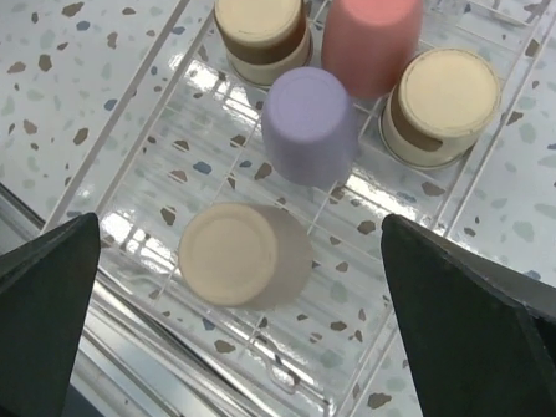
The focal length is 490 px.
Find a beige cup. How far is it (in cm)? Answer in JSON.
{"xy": [246, 254], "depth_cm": 28.3}
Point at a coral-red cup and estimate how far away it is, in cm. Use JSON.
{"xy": [373, 26], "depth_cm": 32.1}
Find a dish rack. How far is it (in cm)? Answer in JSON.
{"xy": [287, 371], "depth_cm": 43.0}
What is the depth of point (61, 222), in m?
0.49
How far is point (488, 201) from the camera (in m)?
0.43
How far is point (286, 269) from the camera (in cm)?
30.9
